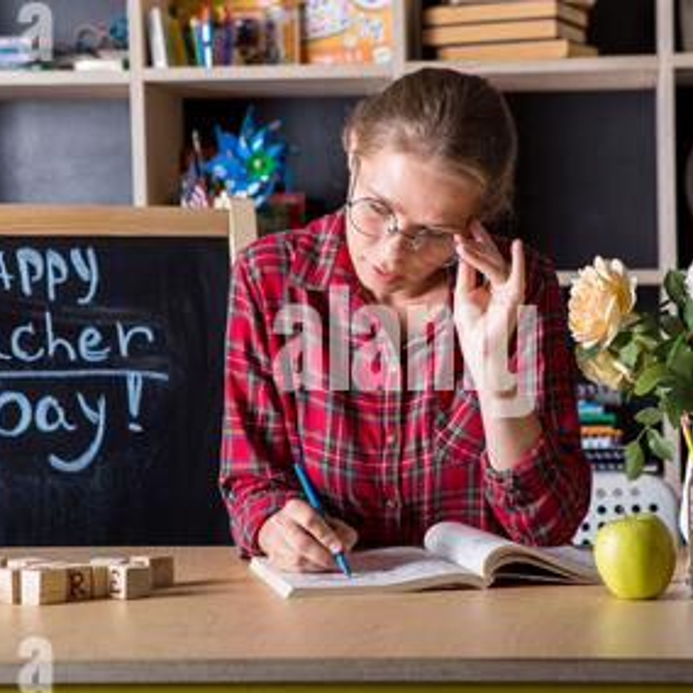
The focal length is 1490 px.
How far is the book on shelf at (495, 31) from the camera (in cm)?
304.5
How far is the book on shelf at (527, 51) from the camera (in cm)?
303.1
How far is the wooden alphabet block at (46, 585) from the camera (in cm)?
147.0
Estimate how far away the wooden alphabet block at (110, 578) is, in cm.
150.3
